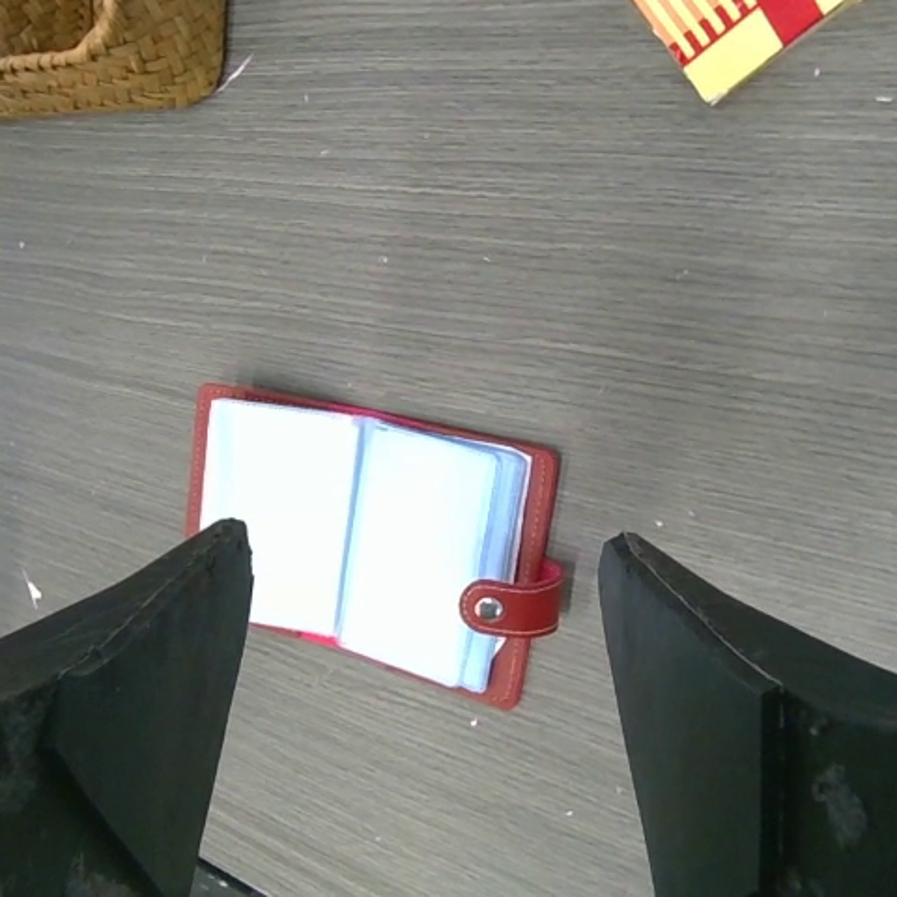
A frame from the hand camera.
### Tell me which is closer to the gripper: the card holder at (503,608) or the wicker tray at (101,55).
the card holder

